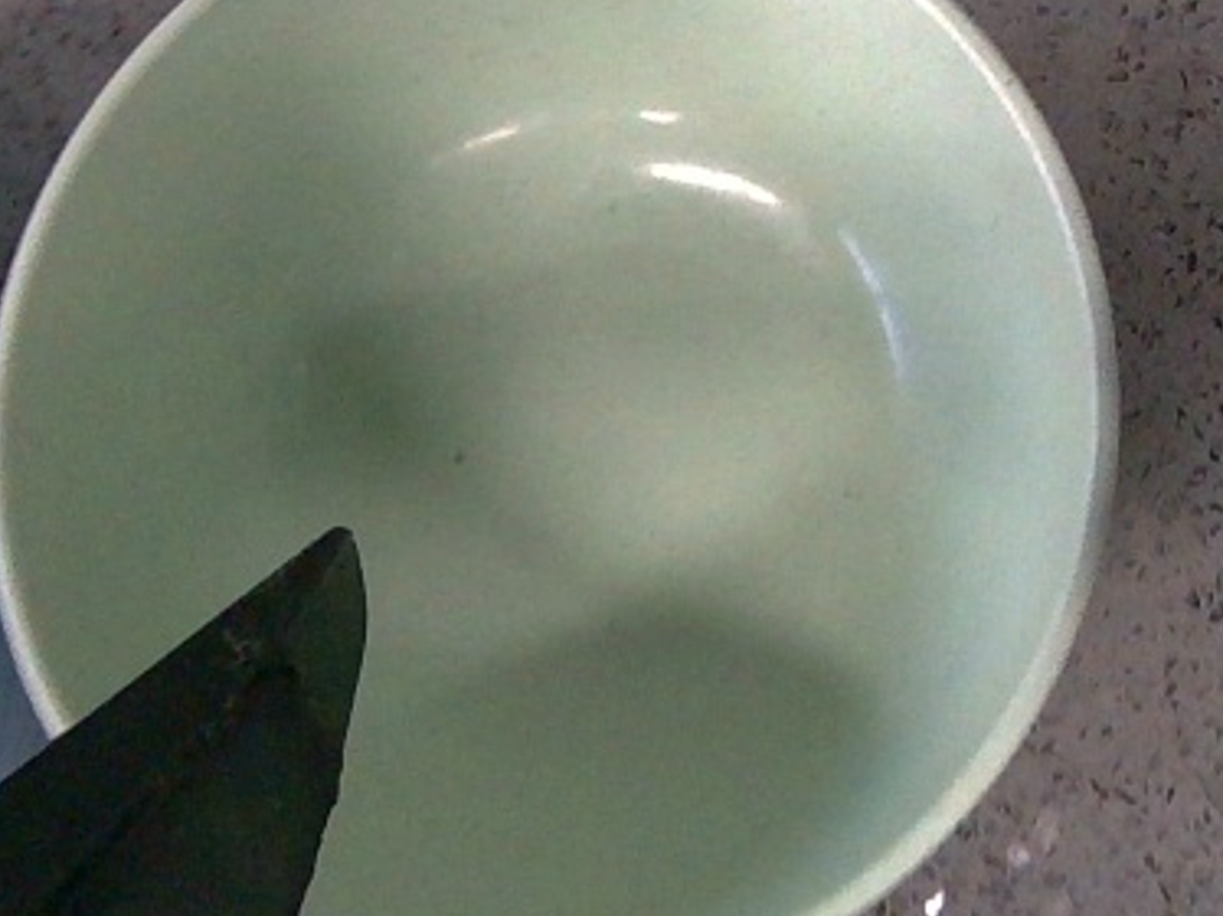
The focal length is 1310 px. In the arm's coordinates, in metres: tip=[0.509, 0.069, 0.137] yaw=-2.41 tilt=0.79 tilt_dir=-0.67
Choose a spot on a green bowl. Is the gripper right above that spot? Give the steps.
Green bowl: pixel (573, 230)
Spot straight below the gripper: (910, 584)
Gap right in the picture ~ -0.050 m
Gap up in the picture ~ 0.050 m
Picture right, in the arm's axes = (cos(yaw), sin(yaw)) = (cos(-2.41), sin(-2.41)) = (-0.744, -0.668)
Picture up, in the arm's axes = (-sin(yaw), cos(yaw)) = (0.668, -0.744)
Move = gap right * picture right + gap up * picture up = -0.050 * (-0.744, -0.668) + 0.050 * (0.668, -0.744) = (0.071, -0.004) m
New position = tip + move = (0.509, 0.069) + (0.071, -0.004) = (0.580, 0.065) m
Length of the move = sqrt(0.071**2 + (-0.004)**2) = 0.071 m
Lined up (within 0.02 m)? 0.071 >= 0.02, so no
